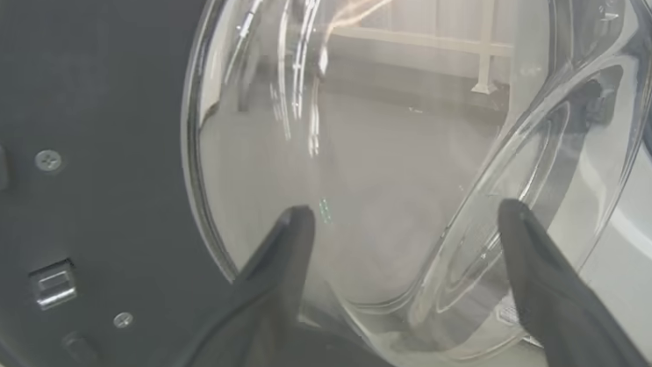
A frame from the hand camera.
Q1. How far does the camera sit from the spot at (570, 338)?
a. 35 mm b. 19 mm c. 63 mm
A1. c. 63 mm

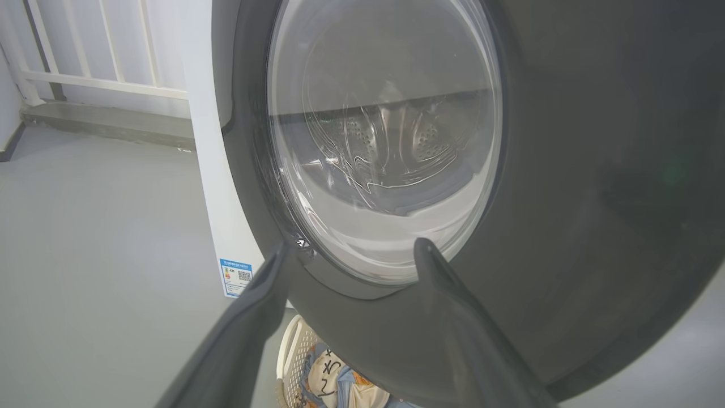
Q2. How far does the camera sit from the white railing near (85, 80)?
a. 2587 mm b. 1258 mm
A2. b. 1258 mm

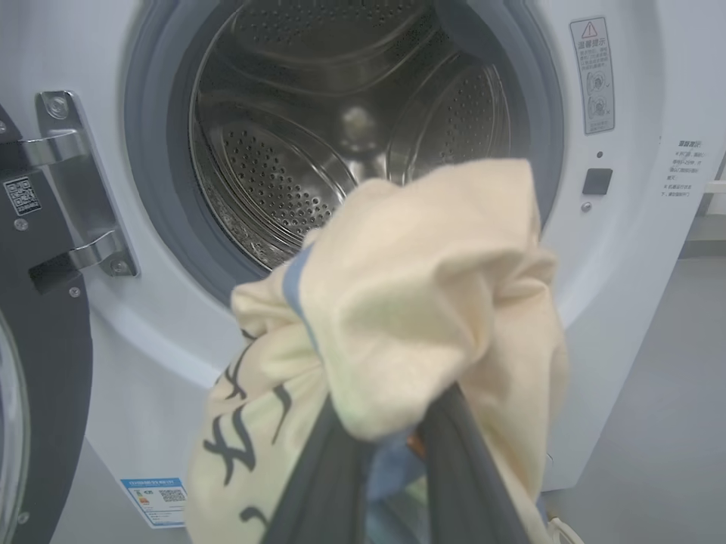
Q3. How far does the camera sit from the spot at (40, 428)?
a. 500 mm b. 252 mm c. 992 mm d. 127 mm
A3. b. 252 mm

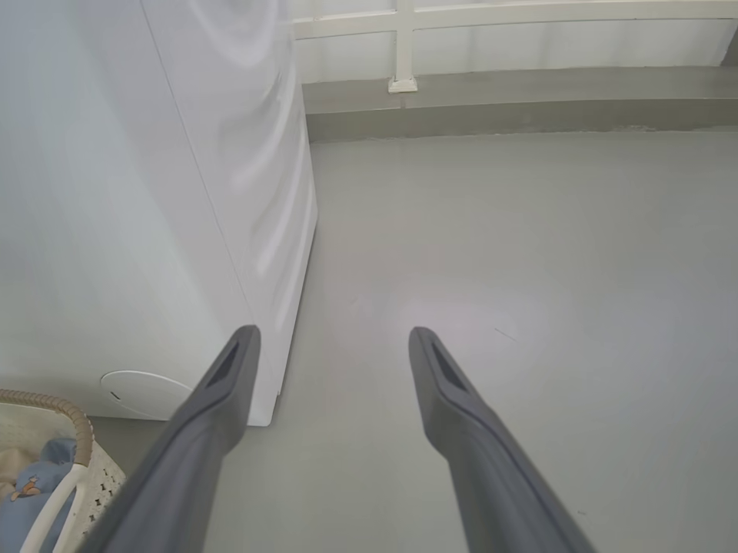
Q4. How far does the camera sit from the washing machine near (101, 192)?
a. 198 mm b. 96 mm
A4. a. 198 mm

